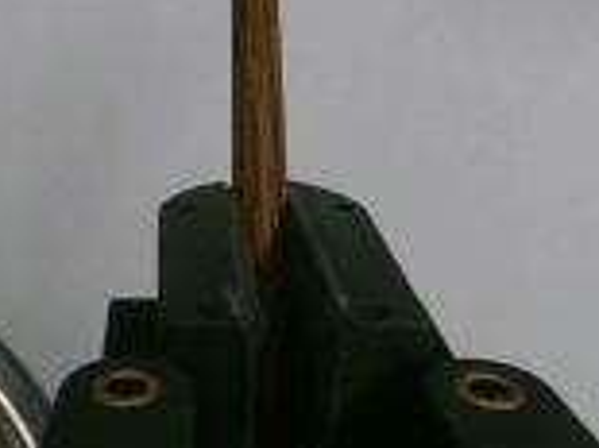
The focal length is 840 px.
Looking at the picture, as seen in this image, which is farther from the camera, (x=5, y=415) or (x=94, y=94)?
(x=94, y=94)

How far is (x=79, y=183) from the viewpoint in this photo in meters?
0.222

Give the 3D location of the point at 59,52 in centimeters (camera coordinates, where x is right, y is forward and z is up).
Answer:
(-7.1, 23.8, 5.1)

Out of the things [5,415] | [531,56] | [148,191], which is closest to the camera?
[5,415]

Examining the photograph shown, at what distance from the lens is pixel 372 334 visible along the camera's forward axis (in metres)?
0.078

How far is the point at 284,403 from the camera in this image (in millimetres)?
92

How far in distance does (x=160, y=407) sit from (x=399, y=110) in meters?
0.197

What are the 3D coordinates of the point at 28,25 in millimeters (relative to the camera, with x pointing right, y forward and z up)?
(-81, 240, 59)

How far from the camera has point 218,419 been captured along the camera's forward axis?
7.8cm

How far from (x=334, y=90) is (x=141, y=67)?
0.058m

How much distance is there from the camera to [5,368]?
0.488ft

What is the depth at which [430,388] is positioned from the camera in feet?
0.243

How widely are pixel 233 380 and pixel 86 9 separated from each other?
195 mm

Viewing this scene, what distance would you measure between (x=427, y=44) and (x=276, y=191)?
0.569 ft

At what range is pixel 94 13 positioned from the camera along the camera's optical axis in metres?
0.246

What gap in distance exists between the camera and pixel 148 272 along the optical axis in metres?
0.216

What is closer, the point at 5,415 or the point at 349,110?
the point at 5,415

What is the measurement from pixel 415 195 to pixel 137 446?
18.7cm

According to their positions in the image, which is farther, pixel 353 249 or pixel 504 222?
pixel 504 222

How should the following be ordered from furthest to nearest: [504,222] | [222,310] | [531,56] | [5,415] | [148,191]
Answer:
[531,56] → [504,222] → [148,191] → [5,415] → [222,310]

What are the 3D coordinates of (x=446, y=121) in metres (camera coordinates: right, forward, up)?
(0.042, 0.256, 0.031)

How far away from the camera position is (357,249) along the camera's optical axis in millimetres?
92

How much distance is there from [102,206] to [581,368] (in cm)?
13.3
